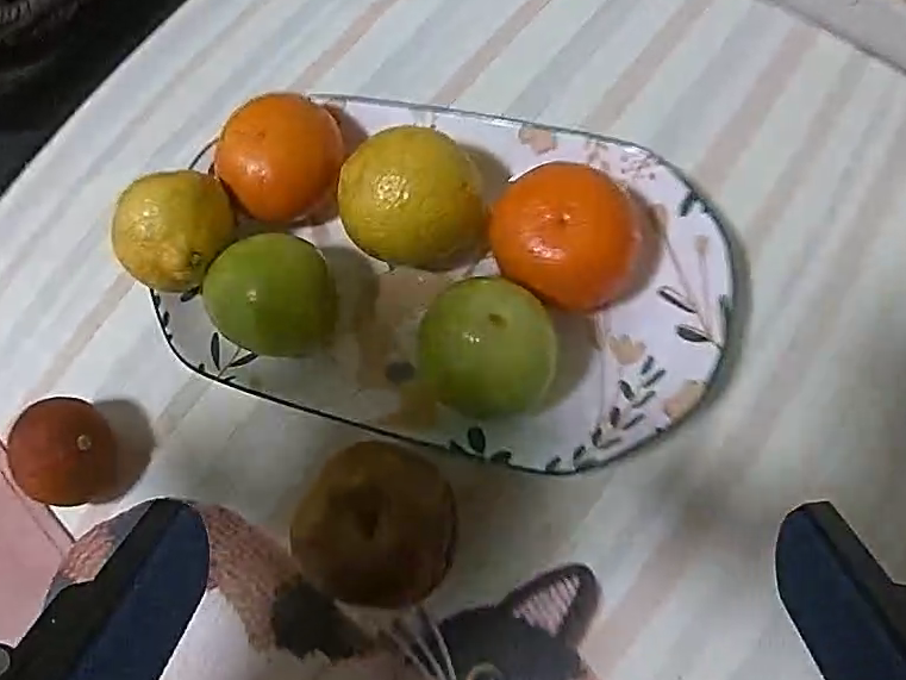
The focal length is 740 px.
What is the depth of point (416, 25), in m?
0.42
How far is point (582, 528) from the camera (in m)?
0.30
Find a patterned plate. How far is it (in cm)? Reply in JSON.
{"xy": [643, 361], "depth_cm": 31.1}
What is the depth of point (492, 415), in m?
0.28
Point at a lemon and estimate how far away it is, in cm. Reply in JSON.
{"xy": [411, 206], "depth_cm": 29.8}
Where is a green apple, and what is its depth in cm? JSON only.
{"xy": [483, 345], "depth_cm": 26.4}
